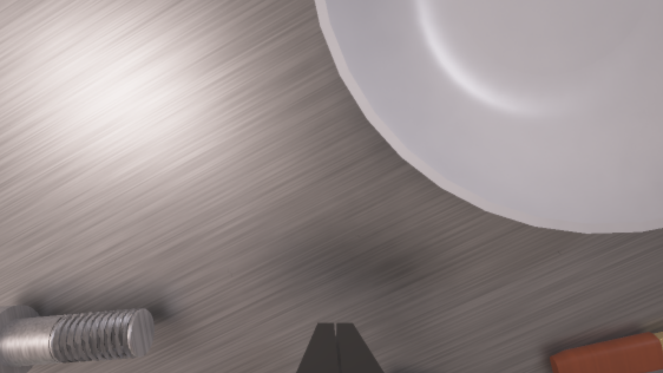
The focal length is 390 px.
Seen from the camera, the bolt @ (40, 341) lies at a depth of 15.0 cm.
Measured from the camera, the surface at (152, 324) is 16.6 cm away.
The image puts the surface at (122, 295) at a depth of 17.3 cm.
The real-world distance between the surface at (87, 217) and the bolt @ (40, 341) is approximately 5.2 cm.
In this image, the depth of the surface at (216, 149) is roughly 16.4 cm.
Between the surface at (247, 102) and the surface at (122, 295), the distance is 10.5 cm.
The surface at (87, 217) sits 16.9 cm from the camera.
